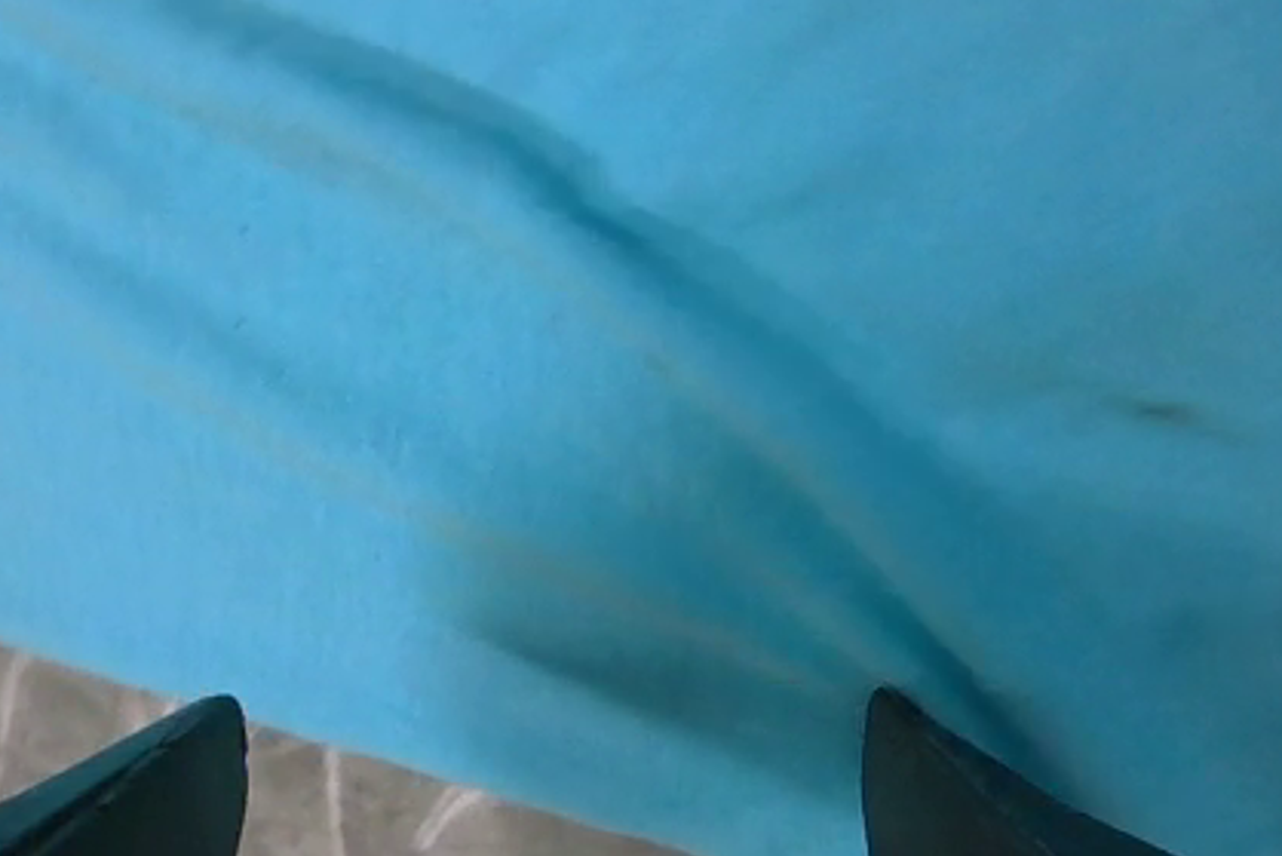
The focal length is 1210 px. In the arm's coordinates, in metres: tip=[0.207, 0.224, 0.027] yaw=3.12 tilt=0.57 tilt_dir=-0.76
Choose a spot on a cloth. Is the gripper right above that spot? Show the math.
Cloth: pixel (544, 323)
Going straight down, the gripper lands at: (605, 665)
Offset right in the image: about -0.008 m
Offset up in the image: about 0.046 m
Image right, in the arm's axes = (cos(yaw), sin(yaw)) = (cos(3.12), sin(3.12)) = (-1.000, 0.022)
Image up, in the arm's axes = (-sin(yaw), cos(yaw)) = (-0.022, -1.000)
Move = offset right * image right + offset up * image up = -0.008 * (-1.000, 0.022) + 0.046 * (-0.022, -1.000) = (0.007, -0.046) m
Target = tip + move = (0.207, 0.224) + (0.007, -0.046) = (0.214, 0.178) m
Distance to move = sqrt(0.007^2 + (-0.046)^2) = 0.047 m
Lined up (within 0.02 m)? 0.047 >= 0.02, so no
